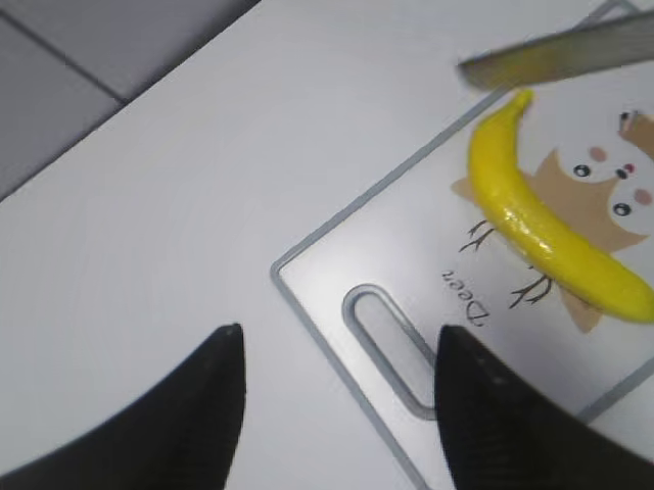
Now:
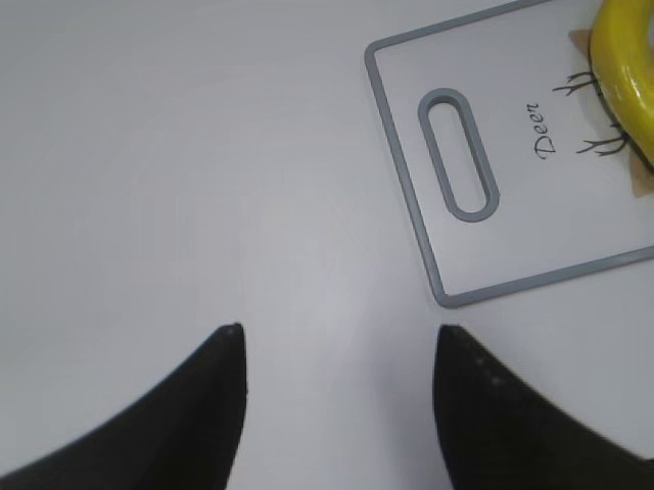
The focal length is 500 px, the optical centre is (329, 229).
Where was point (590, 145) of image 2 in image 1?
[518, 295]
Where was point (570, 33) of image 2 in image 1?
[452, 185]
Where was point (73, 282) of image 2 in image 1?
out of view
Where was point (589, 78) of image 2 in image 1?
[487, 226]
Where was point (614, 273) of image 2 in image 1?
[595, 417]
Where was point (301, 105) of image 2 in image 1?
hidden
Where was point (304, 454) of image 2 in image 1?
out of view
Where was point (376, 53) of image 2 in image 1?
[281, 270]
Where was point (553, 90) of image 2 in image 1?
[460, 251]
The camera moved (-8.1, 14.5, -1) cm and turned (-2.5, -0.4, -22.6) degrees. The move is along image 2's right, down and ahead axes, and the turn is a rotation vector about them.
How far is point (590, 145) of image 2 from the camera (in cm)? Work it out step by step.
In image 1: (518, 295)
Lens distortion: small
Without the rotation = (518, 295) rotated by (2.5, 0.4, 22.6) degrees = (485, 341)
Disparity in y = 341 - 145 = 196 px
Pixels from centre = 341 - 229 = 112 px
Depth = (focal length * move down - pixels from centre * move ahead) / disparity = (500 * 14.5 - 112 * (-1)) / 196 = (7250 - (-112)) / 196 = 7362 / 196 = 37.6 cm
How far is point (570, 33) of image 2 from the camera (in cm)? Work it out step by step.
In image 1: (452, 185)
Lens distortion: small
Without the rotation = (452, 185) rotated by (2.5, 0.4, 22.6) degrees = (468, 215)
Disparity in y = 215 - 33 = 182 px
Pixels from centre = 215 - 229 = -14 px
Depth = (focal length * move down - pixels from centre * move ahead) / disparity = (500 * 14.5 - (-14) * (-1)) / 182 = (7250 - 14) / 182 = 7236 / 182 = 39.8 cm
